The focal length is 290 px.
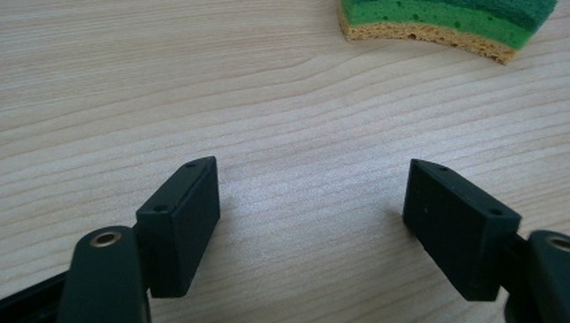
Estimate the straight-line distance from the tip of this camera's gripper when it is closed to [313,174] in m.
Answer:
0.005

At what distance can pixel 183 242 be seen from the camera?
0.068 meters

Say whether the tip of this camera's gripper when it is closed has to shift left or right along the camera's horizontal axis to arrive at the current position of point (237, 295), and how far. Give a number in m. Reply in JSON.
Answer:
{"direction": "left", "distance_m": 0.025}

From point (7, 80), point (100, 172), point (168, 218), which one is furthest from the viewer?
point (7, 80)

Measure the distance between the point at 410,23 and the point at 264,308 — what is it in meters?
0.144

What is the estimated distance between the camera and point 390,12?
140 millimetres

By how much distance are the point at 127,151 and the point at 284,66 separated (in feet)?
0.268

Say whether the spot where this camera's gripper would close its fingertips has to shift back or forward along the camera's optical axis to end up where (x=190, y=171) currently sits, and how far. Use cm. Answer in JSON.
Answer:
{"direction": "back", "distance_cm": 3.1}

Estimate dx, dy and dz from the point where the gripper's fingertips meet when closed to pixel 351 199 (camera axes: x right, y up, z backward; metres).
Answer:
(0.016, -0.007, 0.001)

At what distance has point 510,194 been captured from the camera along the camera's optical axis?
0.114 m

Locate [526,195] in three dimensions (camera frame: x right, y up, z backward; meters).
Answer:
(0.095, -0.013, -0.114)

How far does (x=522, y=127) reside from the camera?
0.127m

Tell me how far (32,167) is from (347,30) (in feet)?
0.505

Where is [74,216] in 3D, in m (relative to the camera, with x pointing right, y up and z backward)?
(-0.078, -0.020, -0.108)

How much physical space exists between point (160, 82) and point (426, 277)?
0.454ft

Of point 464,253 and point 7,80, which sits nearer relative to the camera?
point 464,253

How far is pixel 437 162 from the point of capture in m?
0.120

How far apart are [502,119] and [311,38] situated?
0.322 ft

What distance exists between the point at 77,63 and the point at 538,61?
0.232 meters

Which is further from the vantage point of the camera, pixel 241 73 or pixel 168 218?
pixel 241 73

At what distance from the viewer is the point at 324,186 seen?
115 millimetres

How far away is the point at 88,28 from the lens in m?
0.156

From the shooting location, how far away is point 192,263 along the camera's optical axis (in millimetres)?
73

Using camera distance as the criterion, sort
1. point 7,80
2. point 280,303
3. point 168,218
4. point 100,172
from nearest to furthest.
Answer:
point 168,218
point 280,303
point 100,172
point 7,80

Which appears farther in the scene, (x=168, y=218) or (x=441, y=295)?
(x=441, y=295)

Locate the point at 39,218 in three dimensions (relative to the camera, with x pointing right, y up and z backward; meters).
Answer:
(-0.091, -0.021, -0.107)

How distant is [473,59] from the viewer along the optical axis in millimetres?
147
